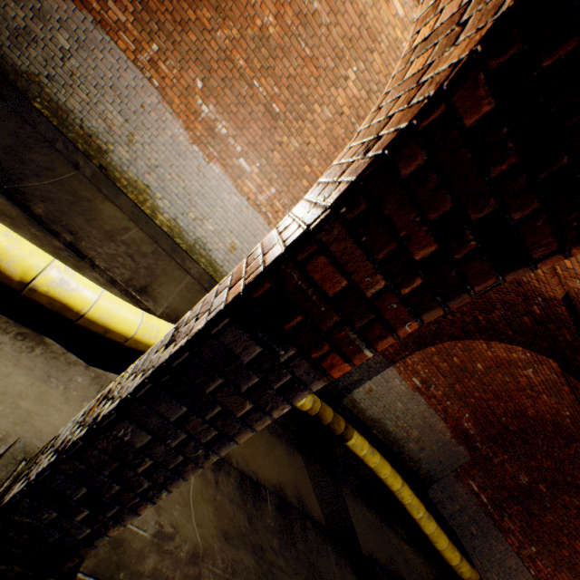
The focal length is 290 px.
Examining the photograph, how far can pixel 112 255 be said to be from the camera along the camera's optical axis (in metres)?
4.66

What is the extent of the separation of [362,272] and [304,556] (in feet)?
13.7

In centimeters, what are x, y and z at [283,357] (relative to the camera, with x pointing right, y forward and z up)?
(-2, 102, -24)

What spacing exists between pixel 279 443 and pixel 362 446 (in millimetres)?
2580

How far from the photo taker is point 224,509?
9.98 feet

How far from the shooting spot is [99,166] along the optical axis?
16.8 feet

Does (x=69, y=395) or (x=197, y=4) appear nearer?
(x=69, y=395)

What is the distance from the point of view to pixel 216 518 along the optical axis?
9.27 ft

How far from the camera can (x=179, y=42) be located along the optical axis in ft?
15.0

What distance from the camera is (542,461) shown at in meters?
7.77

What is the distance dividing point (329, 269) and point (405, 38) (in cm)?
344

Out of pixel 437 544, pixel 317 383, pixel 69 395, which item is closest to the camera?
pixel 317 383

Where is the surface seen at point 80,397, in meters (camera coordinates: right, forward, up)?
(-1.92, 2.66, -0.99)

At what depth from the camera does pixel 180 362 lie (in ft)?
3.23

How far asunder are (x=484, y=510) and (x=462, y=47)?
1148 centimetres

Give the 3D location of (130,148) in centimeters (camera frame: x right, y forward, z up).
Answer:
(-279, 507, 248)

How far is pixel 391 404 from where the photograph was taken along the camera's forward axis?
7766 mm

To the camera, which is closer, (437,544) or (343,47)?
(343,47)

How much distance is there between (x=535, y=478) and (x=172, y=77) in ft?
41.1

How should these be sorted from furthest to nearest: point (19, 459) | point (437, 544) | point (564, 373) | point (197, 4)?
point (437, 544) > point (564, 373) > point (197, 4) > point (19, 459)

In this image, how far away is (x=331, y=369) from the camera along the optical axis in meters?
1.05

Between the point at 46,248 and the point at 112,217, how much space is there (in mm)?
1452

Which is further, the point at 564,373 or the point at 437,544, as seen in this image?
the point at 437,544
